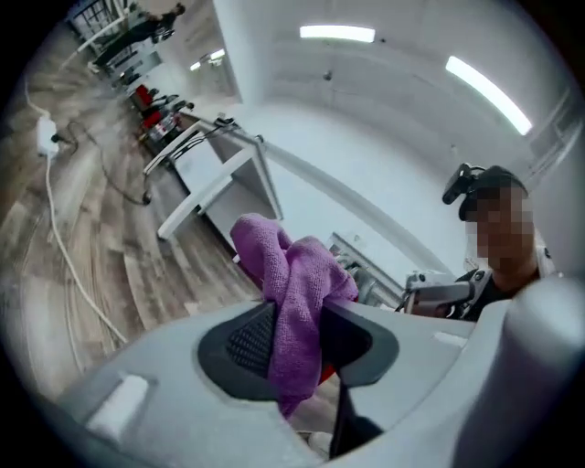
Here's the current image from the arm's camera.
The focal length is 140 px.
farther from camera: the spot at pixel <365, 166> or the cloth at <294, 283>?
The spot at pixel <365, 166>.
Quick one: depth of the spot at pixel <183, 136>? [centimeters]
89.4 cm.
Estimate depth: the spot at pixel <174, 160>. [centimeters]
178.3 cm.
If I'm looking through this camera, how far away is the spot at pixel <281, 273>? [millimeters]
94 mm.
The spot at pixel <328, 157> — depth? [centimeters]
166.0 cm.
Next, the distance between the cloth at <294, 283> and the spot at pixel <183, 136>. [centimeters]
157.1 cm.
